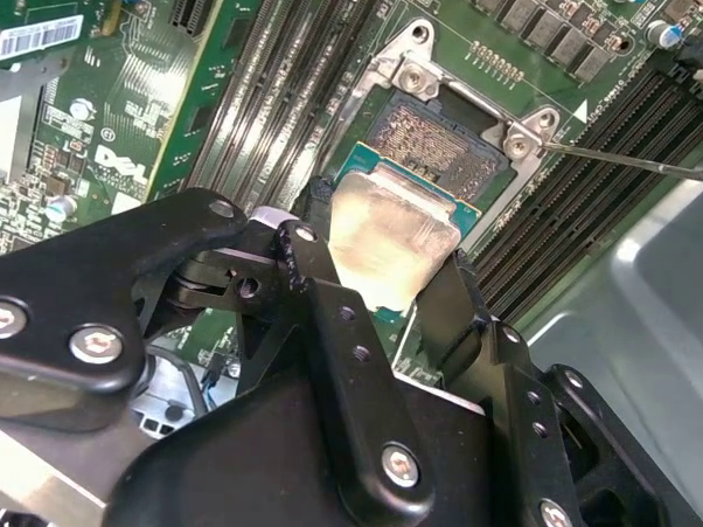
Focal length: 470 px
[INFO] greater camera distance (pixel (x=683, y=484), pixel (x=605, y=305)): pixel (x=605, y=305)
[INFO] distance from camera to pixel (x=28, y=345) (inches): 2.2
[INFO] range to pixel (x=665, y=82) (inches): 6.2
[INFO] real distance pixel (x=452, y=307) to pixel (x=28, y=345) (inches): 4.2
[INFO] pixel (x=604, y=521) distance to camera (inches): 3.5
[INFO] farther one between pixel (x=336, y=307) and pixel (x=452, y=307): pixel (x=452, y=307)
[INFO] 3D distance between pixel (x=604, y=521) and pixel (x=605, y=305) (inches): 4.8
